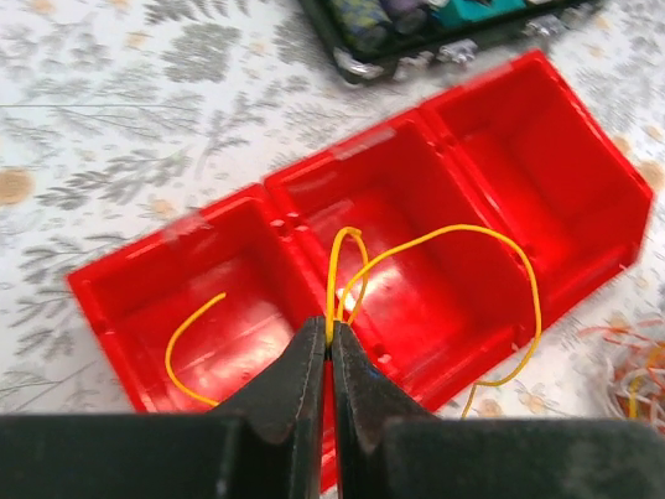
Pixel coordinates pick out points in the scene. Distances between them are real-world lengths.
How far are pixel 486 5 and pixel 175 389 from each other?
412mm

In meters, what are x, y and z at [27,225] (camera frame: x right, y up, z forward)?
(-0.212, 0.016, 0.336)

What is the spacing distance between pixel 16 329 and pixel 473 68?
42.7 cm

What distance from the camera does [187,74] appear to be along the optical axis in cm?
39.9

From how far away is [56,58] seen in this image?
383 mm

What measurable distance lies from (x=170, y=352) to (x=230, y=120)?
0.614 feet

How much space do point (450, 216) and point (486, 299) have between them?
66 mm

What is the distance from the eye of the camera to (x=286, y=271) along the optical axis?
0.30 meters

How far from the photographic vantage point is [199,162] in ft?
1.23

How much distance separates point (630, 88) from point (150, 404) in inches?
20.28

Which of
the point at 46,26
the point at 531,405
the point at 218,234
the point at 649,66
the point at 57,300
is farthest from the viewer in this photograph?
the point at 649,66

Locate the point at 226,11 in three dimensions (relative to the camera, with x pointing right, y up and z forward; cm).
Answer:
(-9.2, 20.5, 42.6)

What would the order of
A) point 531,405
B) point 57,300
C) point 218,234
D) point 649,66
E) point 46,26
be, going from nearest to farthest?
point 218,234 < point 57,300 < point 531,405 < point 46,26 < point 649,66

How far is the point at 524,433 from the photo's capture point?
3.3 centimetres

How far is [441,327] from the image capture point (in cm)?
36.4

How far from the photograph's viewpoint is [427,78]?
44.1cm

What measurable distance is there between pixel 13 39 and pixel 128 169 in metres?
0.14

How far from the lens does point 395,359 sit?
0.35 meters

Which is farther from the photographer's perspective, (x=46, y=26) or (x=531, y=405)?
(x=46, y=26)

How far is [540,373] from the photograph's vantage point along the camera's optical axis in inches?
14.46

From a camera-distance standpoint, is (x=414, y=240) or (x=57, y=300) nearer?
(x=57, y=300)

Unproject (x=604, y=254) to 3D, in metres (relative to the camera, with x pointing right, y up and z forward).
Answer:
(0.205, -0.004, 0.363)
